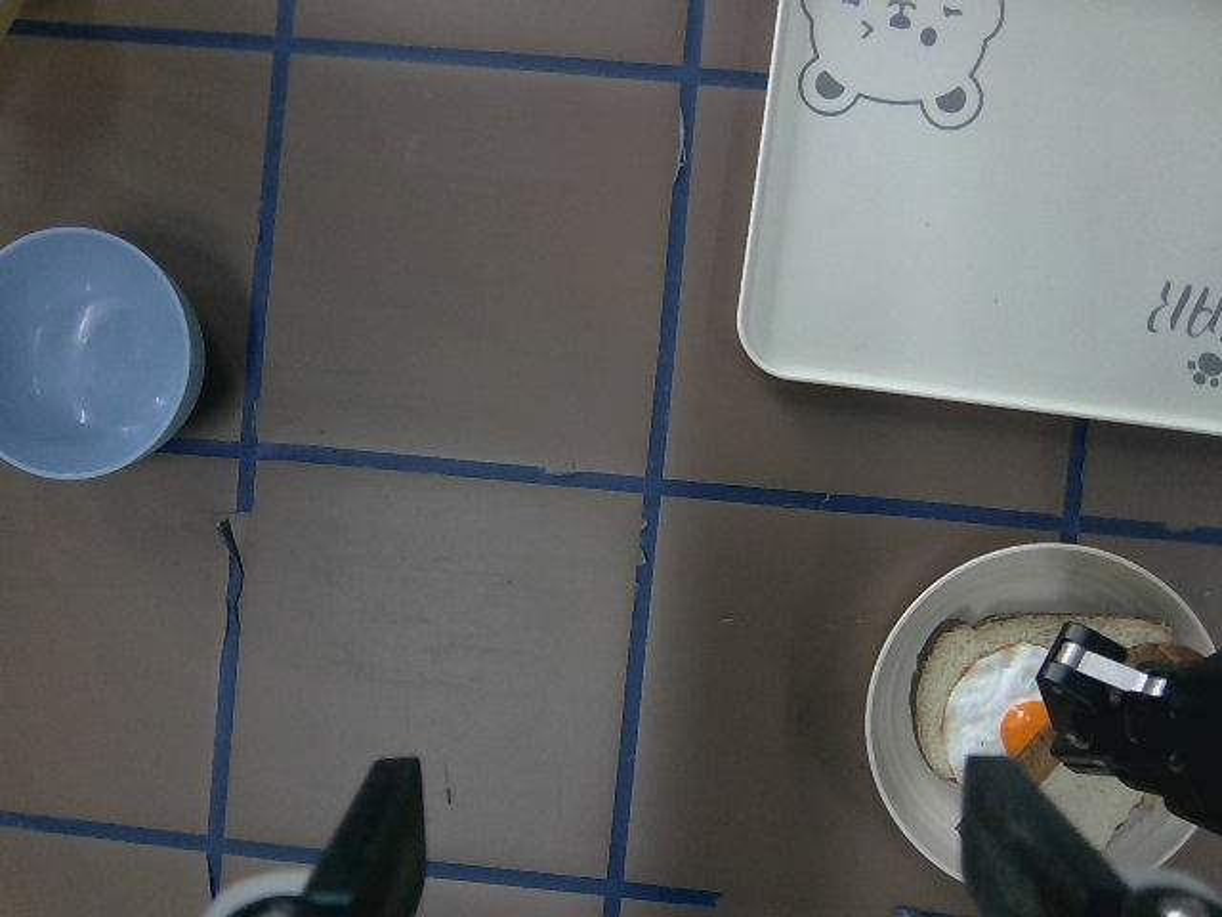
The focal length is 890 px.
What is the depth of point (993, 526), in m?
0.51
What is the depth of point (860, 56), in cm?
50.6
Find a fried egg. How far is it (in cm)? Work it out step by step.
Location: (995, 715)
Edges: (975, 662), (1018, 751)
Size in the image = √((1018 − 975)² + (751 − 662)²) = 99 px
True size ≈ 5.2 cm
Distance = focal length × true size ÷ size in the image = 890 × 5.2 ÷ 99 = 46.7 cm
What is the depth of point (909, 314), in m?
0.51
